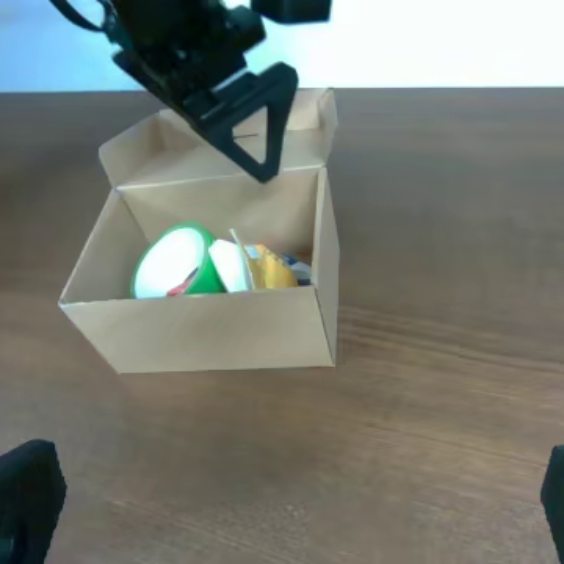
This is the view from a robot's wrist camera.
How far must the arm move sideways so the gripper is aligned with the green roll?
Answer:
4.4 in left
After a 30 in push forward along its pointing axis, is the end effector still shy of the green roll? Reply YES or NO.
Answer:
NO
